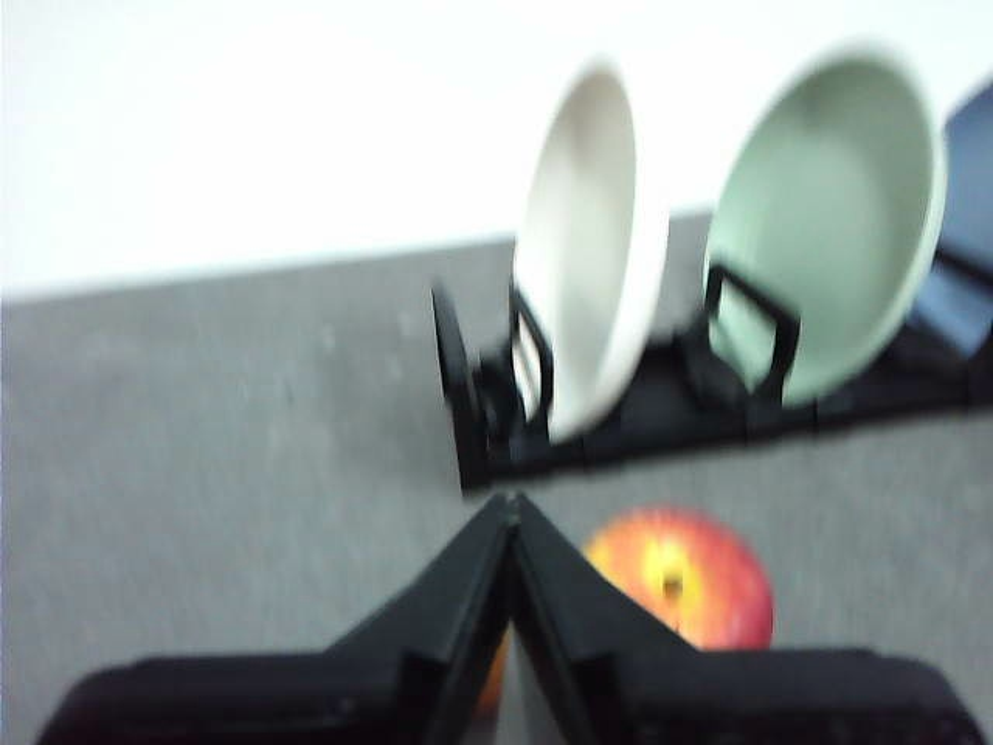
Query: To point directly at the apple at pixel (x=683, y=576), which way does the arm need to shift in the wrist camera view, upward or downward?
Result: down
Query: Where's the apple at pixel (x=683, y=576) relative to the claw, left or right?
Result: right
